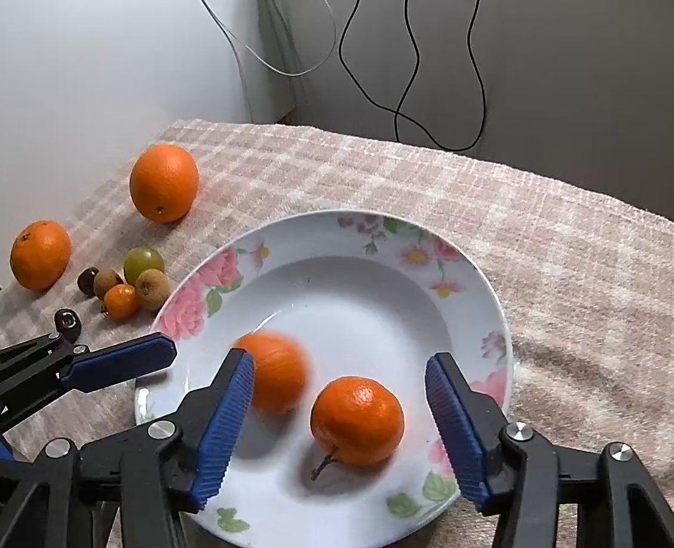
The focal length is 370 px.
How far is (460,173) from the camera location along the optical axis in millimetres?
266

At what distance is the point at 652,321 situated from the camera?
154 mm

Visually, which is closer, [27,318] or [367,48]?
[27,318]

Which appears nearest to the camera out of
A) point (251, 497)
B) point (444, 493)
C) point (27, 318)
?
point (444, 493)

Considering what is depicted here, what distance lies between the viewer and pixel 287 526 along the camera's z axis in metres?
0.12

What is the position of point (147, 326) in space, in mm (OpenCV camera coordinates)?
(-130, 36, 229)

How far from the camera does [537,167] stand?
51.0cm

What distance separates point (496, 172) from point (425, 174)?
0.188 feet

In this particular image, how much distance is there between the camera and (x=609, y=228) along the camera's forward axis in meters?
0.20

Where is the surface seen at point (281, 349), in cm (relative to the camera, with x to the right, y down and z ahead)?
(-2.4, 3.3, 15.6)

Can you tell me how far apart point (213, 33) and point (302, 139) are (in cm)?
33.3

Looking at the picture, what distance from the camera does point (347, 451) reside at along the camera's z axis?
0.13 m

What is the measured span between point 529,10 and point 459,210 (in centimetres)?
34.5

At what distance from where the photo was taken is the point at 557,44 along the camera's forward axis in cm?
34.6

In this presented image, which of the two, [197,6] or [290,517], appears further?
[197,6]

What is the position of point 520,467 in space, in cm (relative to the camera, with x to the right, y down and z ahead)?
(3.8, 4.1, 6.3)

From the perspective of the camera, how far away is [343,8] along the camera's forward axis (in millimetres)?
460

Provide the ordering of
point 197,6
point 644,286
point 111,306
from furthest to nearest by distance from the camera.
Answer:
point 197,6 > point 111,306 > point 644,286

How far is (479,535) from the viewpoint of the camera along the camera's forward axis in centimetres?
11.6

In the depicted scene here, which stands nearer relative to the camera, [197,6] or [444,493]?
[444,493]

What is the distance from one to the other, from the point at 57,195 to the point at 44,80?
153mm

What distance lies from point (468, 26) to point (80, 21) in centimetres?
51.4

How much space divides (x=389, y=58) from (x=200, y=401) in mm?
551
